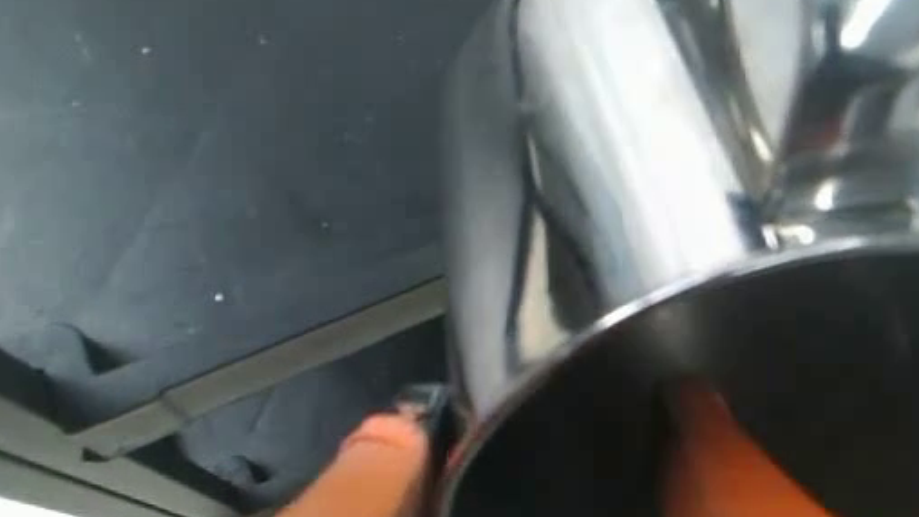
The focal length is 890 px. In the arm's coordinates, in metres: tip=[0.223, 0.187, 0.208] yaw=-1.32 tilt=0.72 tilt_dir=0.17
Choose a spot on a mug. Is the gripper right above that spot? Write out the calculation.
Mug: pixel (710, 174)
Where the gripper would land: (543, 465)
Error right in the picture ≈ 0.010 m
Error up in the picture ≈ 0.020 m
Picture right, in the arm's axes = (cos(yaw), sin(yaw)) = (cos(-1.32), sin(-1.32)) = (0.248, -0.969)
Picture up, in the arm's axes = (-sin(yaw), cos(yaw)) = (0.969, 0.248)
Move = error right × picture right + error up × picture up = 0.010 × (0.248, -0.969) + 0.020 × (0.969, 0.248) = (0.022, -0.005) m
New position = tip + move = (0.223, 0.187) + (0.022, -0.005) = (0.245, 0.182) m
Length of the move = √(0.022² + (-0.005)²) = 0.023 m
Lined up (within 0.02 m)? 0.023 ≥ 0.02, so no
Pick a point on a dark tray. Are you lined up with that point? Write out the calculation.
Dark tray: pixel (203, 31)
Where the gripper would land: (543, 465)
Error right in the picture ≈ -0.075 m
Error up in the picture ≈ 0.095 m
Picture right, in the arm's axes = (cos(yaw), sin(yaw)) = (cos(-1.32), sin(-1.32)) = (0.248, -0.969)
Picture up, in the arm's axes = (-sin(yaw), cos(yaw)) = (0.969, 0.248)
Move = error right × picture right + error up × picture up = -0.075 × (0.248, -0.969) + 0.095 × (0.969, 0.248) = (0.073, 0.096) m
New position = tip + move = (0.223, 0.187) + (0.073, 0.096) = (0.296, 0.283) m
Length of the move = √(0.073² + 0.096²) = 0.121 m
Lined up (within 0.02 m)? 0.121 ≥ 0.02, so no
